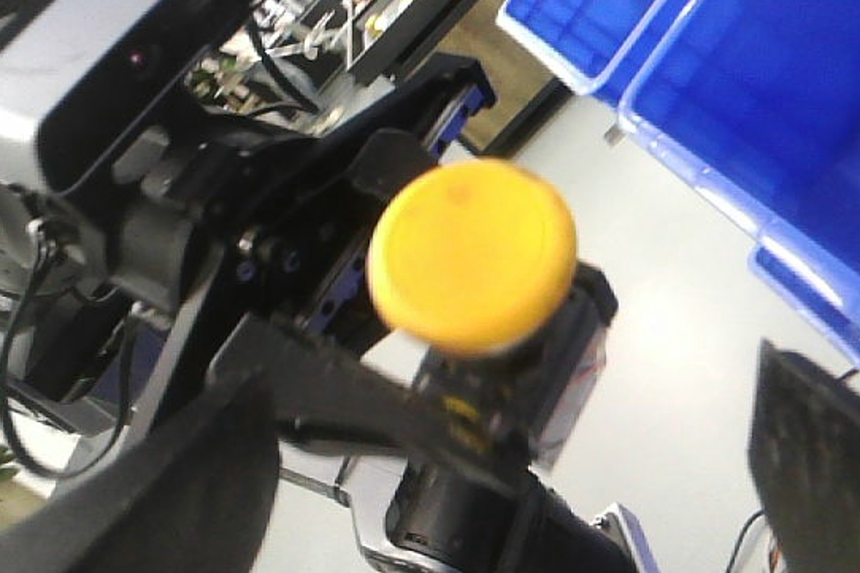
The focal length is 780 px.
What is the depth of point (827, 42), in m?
0.542
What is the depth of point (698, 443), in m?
1.526
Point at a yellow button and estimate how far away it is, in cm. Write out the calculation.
Location: (473, 253)
Opposite edges: (383, 211), (562, 301)
Size in the image = √((562 - 383)² + (301 - 211)²) = 200 px
True size ≈ 3.8 cm
Depth = focal length · true size / size in the image = 780 · 3.8 / 200 = 14.8 cm
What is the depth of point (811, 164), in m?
0.574
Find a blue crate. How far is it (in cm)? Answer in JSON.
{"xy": [779, 96], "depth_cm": 55.0}
